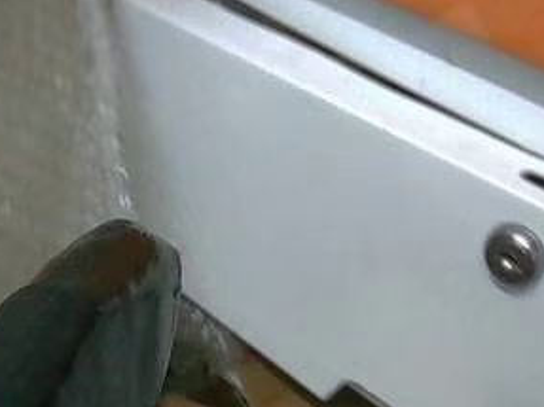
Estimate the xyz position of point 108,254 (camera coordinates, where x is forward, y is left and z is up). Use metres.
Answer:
(0.087, 0.017, -0.006)

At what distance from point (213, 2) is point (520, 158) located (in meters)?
0.146

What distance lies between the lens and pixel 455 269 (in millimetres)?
255

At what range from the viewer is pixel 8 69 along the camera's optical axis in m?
0.288

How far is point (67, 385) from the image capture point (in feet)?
0.217

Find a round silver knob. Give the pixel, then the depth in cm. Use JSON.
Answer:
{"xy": [514, 256], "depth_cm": 23.4}

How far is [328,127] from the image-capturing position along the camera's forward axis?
0.270 metres

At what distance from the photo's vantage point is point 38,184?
0.318 m

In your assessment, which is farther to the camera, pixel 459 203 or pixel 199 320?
pixel 199 320

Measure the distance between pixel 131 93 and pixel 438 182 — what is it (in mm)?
141

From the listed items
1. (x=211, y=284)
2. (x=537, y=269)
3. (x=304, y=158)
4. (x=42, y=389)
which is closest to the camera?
(x=42, y=389)

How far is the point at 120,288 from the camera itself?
80 mm

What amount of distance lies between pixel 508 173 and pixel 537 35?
43 millimetres

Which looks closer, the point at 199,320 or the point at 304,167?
the point at 304,167

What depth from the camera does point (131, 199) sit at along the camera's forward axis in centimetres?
35.8

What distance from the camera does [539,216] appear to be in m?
0.224

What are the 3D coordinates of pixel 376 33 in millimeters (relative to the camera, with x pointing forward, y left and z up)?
(269, -36, 59)

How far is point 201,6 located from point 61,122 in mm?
70
